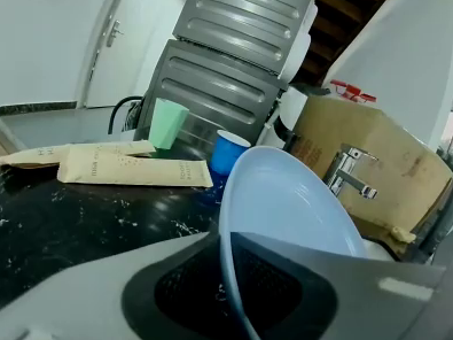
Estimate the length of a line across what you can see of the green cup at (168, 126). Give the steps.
Real span: about 6.0 cm
Edges: (152, 119), (179, 131)
Apparent span = sqrt((179 - 152)^2 + (131 - 119)^2) = 30 px
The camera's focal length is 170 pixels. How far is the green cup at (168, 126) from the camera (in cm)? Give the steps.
Depth = focal length * real span / apparent span = 170 * 6.0 / 30 = 34.0 cm
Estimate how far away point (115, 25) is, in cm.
162.7
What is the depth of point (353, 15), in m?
1.113
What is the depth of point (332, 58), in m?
1.627
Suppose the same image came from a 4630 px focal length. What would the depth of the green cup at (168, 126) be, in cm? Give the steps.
Depth = focal length * real span / apparent span = 4630 * 6.0 / 30 = 926.0 cm
